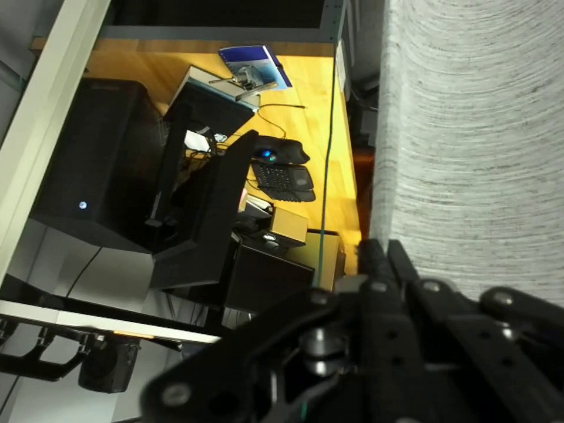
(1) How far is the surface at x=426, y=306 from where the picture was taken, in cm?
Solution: about 11.6 centimetres
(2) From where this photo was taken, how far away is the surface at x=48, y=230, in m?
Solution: about 1.742 metres
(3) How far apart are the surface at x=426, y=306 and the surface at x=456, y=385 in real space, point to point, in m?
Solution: about 0.029 metres
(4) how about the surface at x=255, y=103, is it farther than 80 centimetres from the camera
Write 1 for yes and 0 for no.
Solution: 1
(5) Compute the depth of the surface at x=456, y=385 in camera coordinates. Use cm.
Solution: about 8.9 centimetres
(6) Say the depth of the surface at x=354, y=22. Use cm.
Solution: about 153.4 centimetres
